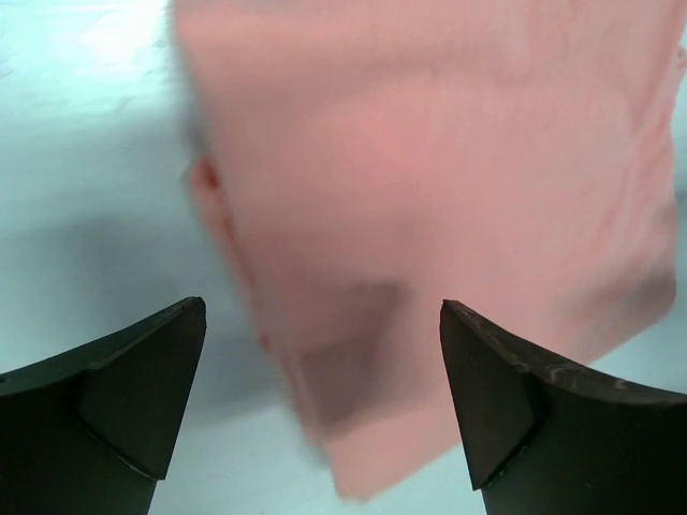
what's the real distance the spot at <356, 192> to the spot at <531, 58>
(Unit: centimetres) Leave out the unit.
9.5

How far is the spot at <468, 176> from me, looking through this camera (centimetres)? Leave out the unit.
17.9

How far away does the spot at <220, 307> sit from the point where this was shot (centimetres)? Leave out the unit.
19.1

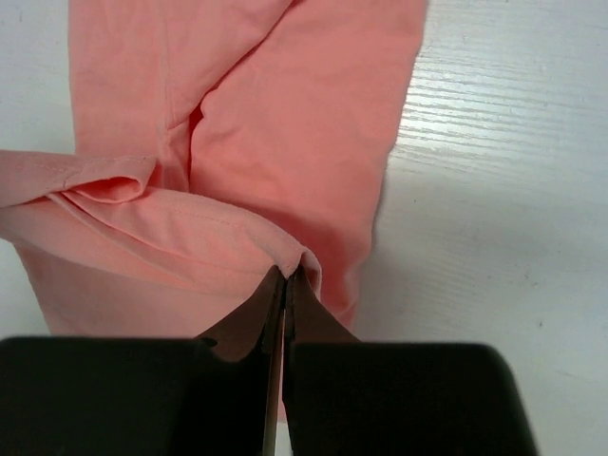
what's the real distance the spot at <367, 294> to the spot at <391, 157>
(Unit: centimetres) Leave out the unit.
8.4

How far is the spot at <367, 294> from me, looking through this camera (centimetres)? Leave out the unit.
23.0

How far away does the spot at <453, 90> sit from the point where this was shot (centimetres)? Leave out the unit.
19.7

